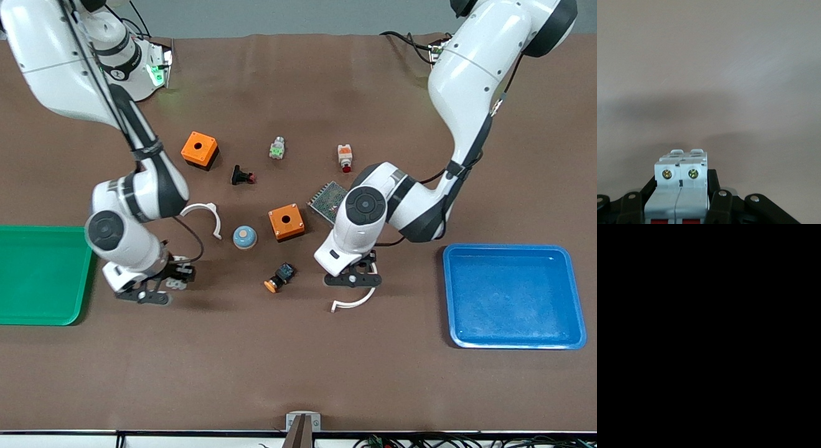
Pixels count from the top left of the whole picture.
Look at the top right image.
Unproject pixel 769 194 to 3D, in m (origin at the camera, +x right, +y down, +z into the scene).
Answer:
(0.069, 0.094, 0.209)

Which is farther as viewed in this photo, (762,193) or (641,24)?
(762,193)

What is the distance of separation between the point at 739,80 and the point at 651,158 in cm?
13.2

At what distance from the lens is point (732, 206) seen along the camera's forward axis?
0.107 metres

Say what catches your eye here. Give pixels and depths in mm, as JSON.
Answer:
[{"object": "circuit breaker", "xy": [681, 184], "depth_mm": 124}]

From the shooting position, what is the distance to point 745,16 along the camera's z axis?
18.6 centimetres

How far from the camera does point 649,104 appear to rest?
0.644 feet

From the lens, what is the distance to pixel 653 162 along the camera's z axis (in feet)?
0.670

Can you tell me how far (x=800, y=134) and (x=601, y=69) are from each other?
0.229 meters

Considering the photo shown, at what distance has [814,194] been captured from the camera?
209 millimetres

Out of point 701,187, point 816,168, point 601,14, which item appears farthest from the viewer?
point 816,168

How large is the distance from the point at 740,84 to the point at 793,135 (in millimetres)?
80

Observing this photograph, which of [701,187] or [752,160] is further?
[752,160]

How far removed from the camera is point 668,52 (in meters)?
0.190

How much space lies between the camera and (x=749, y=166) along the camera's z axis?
205mm

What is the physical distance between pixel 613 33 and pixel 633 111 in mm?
87

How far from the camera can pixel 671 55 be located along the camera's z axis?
0.623 ft

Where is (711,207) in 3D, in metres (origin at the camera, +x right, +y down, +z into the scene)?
(0.001, 0.051, 0.095)
